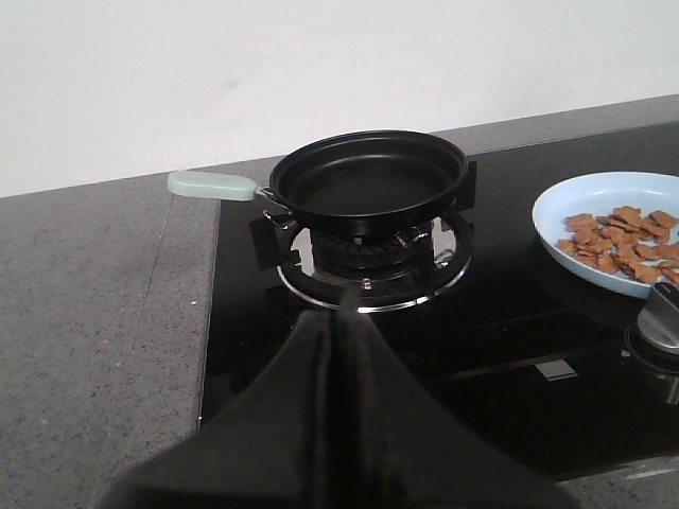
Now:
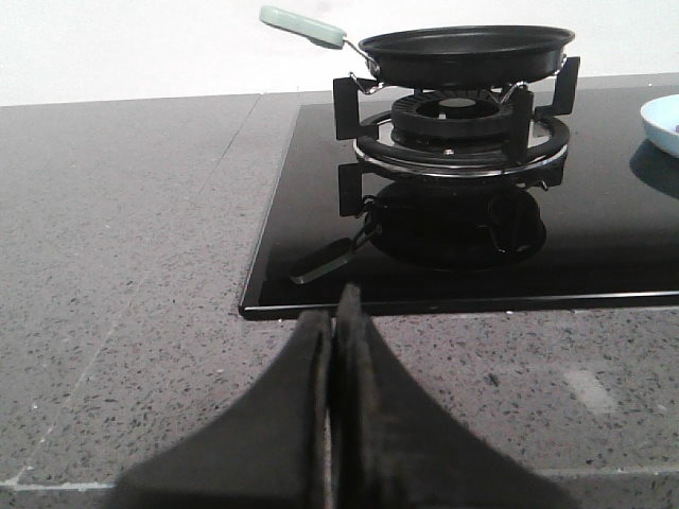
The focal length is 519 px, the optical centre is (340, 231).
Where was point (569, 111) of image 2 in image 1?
[472, 204]
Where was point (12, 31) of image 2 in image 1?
out of view
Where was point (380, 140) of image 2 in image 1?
[302, 264]
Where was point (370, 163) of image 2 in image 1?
[298, 296]
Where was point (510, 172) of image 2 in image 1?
[422, 301]
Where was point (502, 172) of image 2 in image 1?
[415, 302]
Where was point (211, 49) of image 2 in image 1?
[120, 136]
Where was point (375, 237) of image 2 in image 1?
hidden
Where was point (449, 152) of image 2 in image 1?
[366, 283]
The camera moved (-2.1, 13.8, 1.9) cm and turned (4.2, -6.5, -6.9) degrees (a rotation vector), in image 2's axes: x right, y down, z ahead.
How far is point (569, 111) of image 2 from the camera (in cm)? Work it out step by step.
In image 1: (472, 204)
Lens distortion: small
With the camera's turn undone = (472, 204) rotated by (-4.2, 6.5, 6.9) degrees = (537, 262)
Disparity in y = 262 − 111 = 151 px
Pixels from centre = 262 − 231 = 31 px
Depth = (focal length × move down − pixels from centre × move ahead) ÷ disparity = (519 × 13.8 − 31 × 1.9) ÷ 151 = (7162.2 − 58.9) ÷ 151 = 7103.3 ÷ 151 = 47.0 cm
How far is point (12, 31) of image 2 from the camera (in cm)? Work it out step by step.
In image 1: out of view, so can't triangulate
Depth ≈ 66.3 cm
